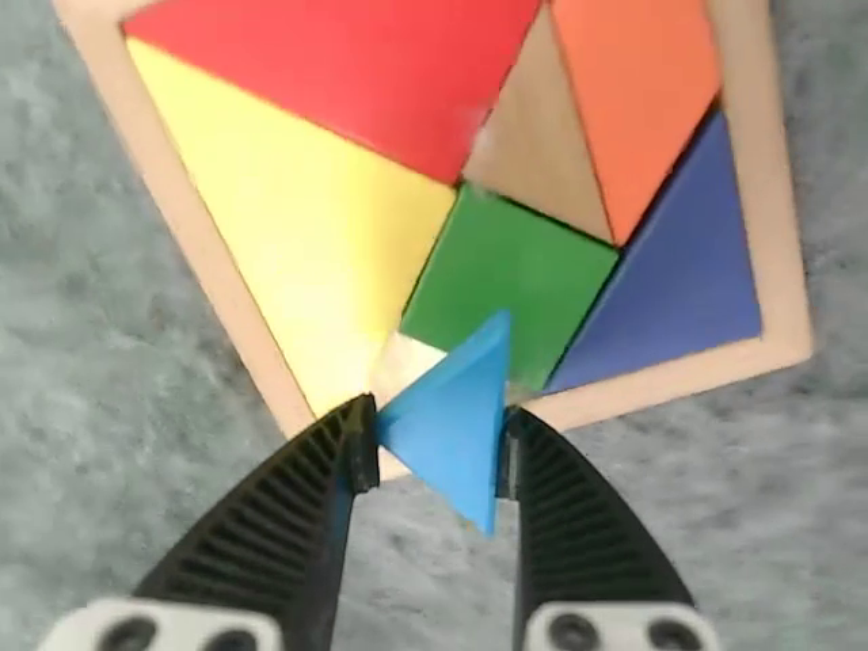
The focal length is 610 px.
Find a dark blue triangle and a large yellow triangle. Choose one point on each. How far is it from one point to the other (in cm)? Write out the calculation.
Dark blue triangle: at (678, 278), depth ≈ 13.5 cm
Large yellow triangle: at (300, 259), depth ≈ 13.9 cm
Difference across the image ≈ 8.4 cm
Depth difference = 13.9 − 13.5 = 0.4 cm
Distance = √(difference across the image² + depth difference²) = √(8.4² + 0.4²) = 8.4 cm
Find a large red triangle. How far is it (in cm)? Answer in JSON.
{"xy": [368, 69], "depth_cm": 12.2}
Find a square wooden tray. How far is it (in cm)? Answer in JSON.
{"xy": [780, 204], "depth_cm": 12.8}
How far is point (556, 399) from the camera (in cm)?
14.7
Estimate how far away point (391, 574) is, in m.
0.179
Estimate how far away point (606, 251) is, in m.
0.133
